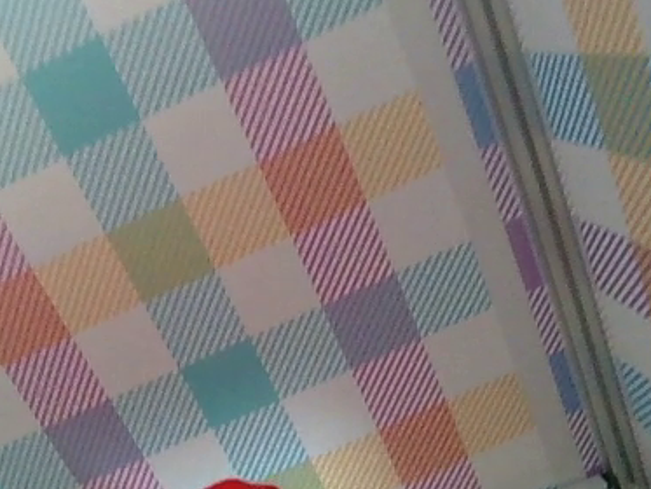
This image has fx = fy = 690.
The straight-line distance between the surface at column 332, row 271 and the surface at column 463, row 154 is 18.2 cm.
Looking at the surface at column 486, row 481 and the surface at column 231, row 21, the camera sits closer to the surface at column 231, row 21.
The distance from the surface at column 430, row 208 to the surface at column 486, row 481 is 35.9 cm.
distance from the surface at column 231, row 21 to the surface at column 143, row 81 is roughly 10.2 cm
